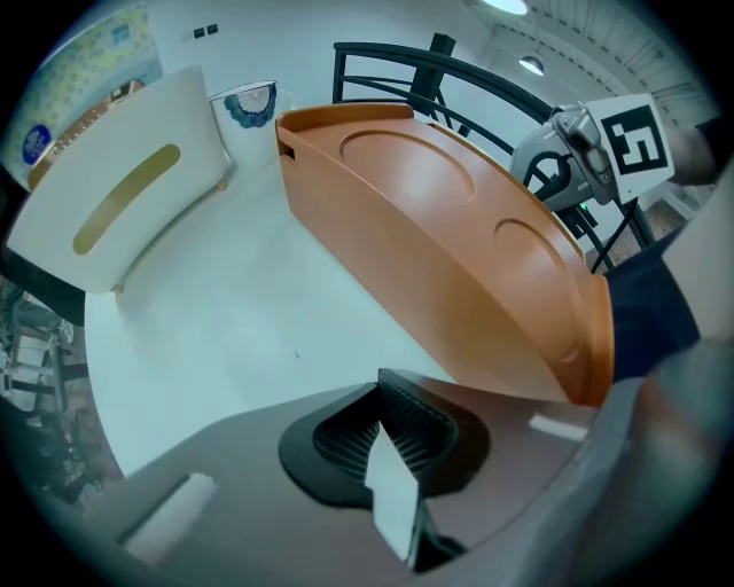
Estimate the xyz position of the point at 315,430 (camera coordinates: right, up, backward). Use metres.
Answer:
(-0.022, -0.054, -0.055)

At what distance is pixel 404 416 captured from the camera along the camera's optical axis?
0.080 meters

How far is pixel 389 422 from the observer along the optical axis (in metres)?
0.094

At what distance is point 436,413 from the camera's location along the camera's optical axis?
62 mm

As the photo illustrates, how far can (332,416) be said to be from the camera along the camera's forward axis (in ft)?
0.215

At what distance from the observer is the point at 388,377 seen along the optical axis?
0.317ft

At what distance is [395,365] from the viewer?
5.70 inches

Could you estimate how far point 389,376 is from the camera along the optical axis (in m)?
0.098

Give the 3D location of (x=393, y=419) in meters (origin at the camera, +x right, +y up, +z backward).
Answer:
(0.013, -0.076, -0.089)

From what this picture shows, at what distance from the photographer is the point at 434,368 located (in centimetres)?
14.6

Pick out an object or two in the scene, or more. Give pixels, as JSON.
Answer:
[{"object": "lid", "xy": [459, 231]}]
